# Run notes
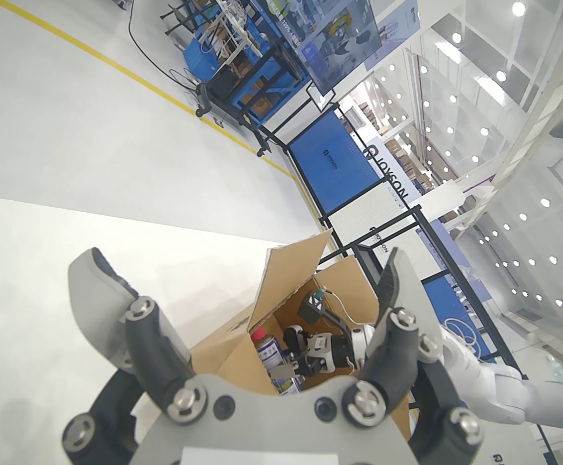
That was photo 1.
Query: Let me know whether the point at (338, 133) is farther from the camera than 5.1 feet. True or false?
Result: True
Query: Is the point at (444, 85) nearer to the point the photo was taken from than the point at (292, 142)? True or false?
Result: False
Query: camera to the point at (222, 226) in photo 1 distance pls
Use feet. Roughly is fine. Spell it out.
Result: Six feet
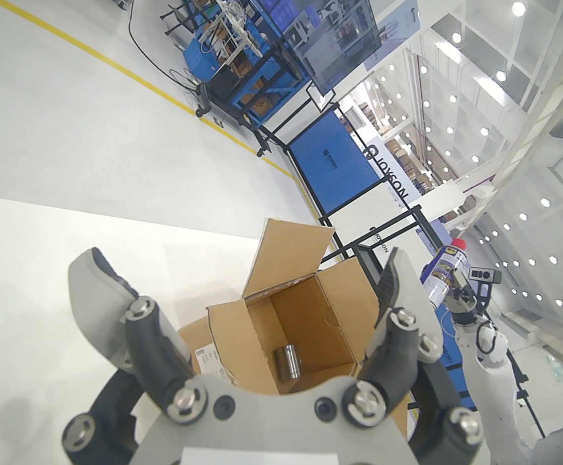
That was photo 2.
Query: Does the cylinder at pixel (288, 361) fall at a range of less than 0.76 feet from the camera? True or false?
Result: False
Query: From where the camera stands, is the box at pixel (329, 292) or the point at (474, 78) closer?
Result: The box at pixel (329, 292)
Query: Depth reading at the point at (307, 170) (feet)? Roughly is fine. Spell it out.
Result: Thirteen feet
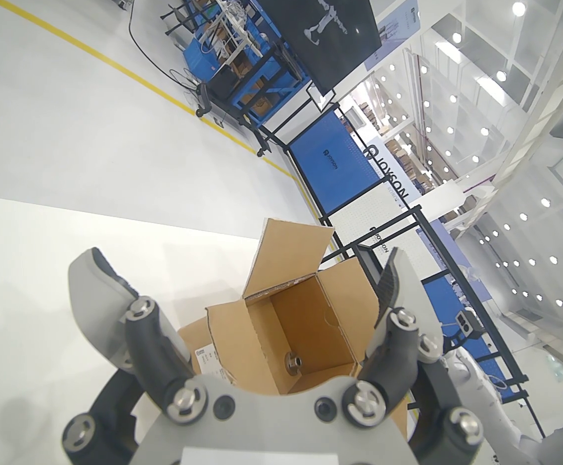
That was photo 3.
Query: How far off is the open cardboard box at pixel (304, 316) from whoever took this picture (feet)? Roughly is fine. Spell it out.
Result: Two feet
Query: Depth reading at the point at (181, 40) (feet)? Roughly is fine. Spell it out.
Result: Ten feet
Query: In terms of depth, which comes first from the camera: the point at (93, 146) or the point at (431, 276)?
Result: The point at (93, 146)
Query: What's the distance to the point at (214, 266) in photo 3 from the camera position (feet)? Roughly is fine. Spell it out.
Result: Two feet
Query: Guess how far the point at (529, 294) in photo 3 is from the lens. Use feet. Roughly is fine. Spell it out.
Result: Seventeen feet
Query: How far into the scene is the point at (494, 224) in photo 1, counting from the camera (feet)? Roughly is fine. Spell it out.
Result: Nineteen feet
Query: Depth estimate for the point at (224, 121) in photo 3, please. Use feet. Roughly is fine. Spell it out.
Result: Nine feet
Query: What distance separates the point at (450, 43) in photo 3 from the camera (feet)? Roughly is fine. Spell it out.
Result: Fourteen feet
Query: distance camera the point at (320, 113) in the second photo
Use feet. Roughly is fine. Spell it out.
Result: Twelve feet
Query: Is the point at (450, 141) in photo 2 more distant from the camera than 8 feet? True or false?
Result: True
